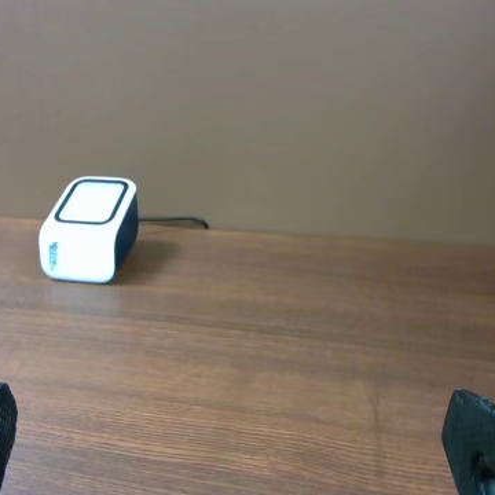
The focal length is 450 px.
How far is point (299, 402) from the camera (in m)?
0.343
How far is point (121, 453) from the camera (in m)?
0.301
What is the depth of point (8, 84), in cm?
58.8
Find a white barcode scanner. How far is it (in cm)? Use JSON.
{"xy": [91, 224], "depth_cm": 49.2}
